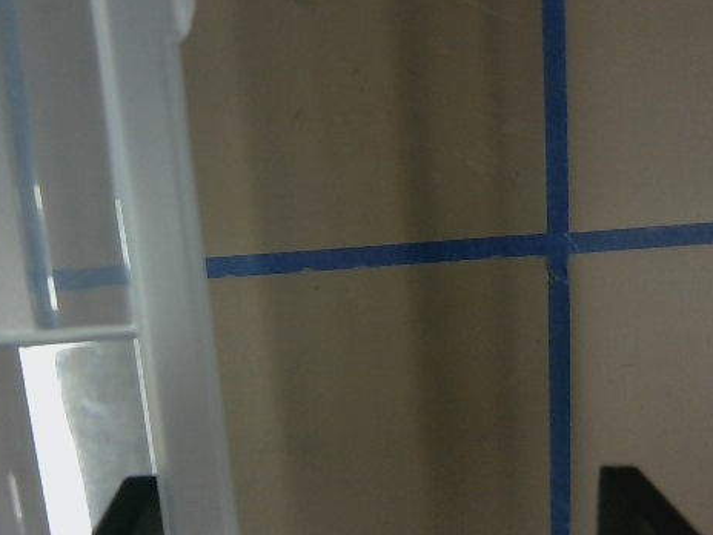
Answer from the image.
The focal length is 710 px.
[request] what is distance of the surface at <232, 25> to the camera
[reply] approximately 299mm
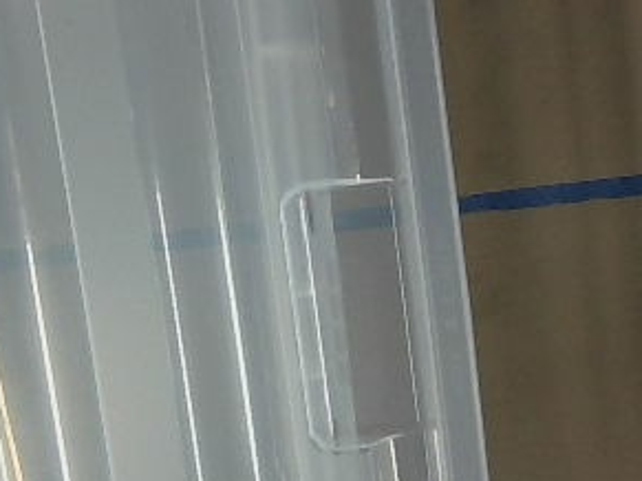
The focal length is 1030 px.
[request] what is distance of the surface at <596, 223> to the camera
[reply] approximately 497mm
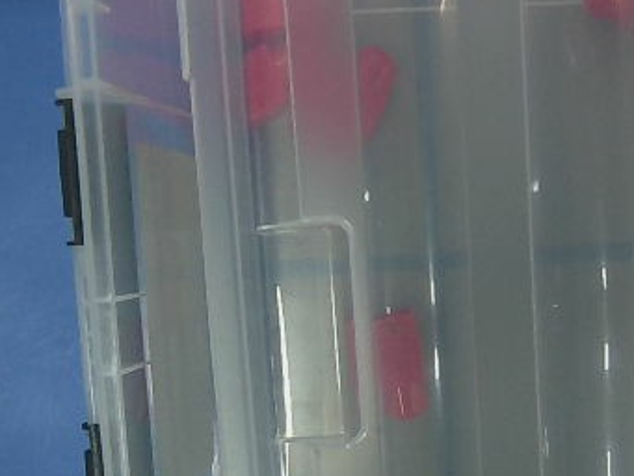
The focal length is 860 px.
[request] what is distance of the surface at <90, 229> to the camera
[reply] approximately 324mm
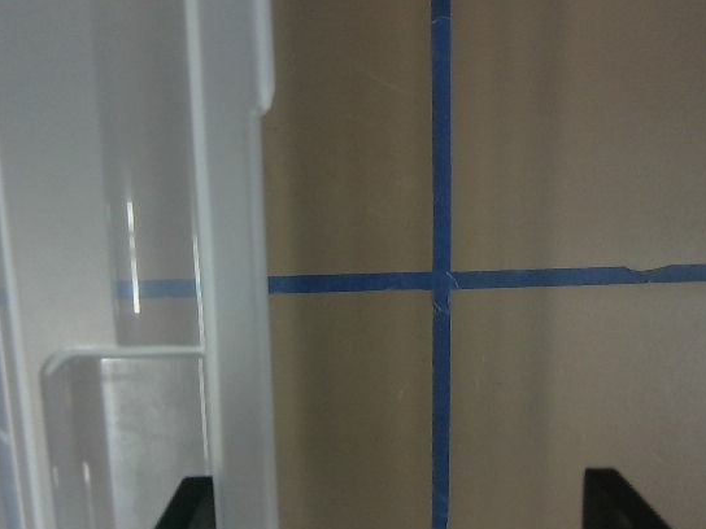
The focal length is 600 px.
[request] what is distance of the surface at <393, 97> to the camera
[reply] approximately 312mm
